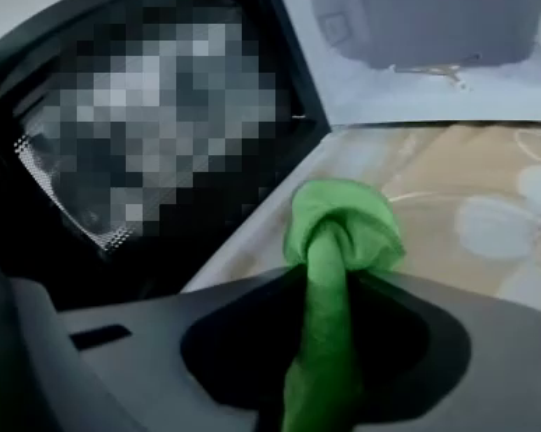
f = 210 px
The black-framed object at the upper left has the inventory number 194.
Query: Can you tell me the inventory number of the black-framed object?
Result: Its inventory number is 194.
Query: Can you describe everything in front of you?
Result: A bunched green cloth is at my gripper, above a beige surface with pale round patches. To the upper left is a black-framed object whose middle is pixelated, and at the upper right is a white object with a greyish rounded panel.
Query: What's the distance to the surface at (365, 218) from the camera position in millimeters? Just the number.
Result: 98
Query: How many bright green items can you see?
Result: I can see one bright green item.
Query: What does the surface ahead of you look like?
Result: Beige with a pale pattern
